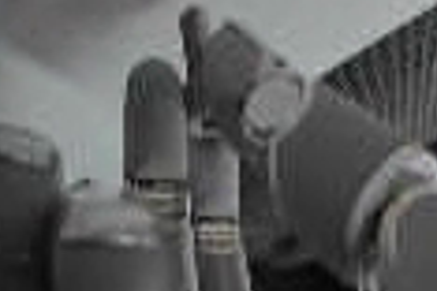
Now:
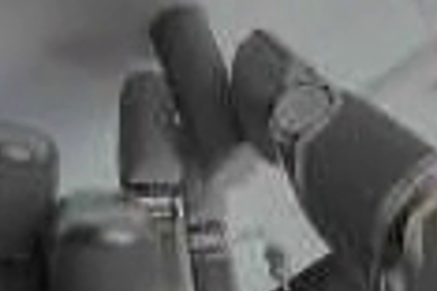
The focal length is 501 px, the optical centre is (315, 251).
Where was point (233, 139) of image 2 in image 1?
moved
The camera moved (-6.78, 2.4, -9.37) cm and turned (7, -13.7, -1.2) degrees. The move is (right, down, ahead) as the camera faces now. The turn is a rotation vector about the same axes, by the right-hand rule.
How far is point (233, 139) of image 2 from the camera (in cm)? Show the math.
In image 1: it moved, so can't triangulate
Estimated depth ~ 11.1 cm
